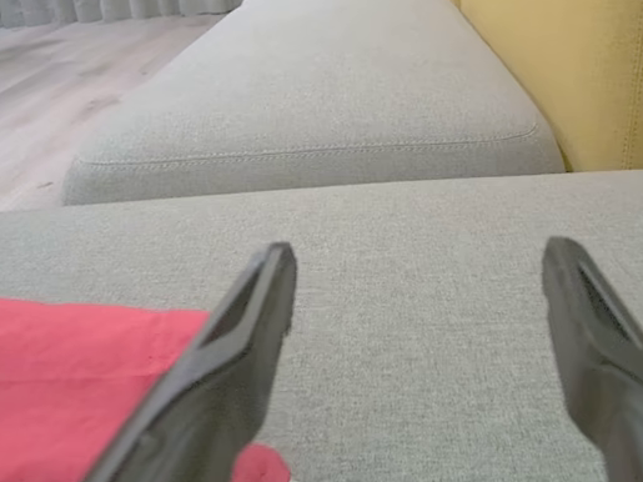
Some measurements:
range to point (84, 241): 41.4 centimetres
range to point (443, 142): 64.0 centimetres
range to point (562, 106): 68.6 centimetres
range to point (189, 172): 66.6 centimetres
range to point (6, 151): 178.9 centimetres
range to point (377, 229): 38.3 centimetres
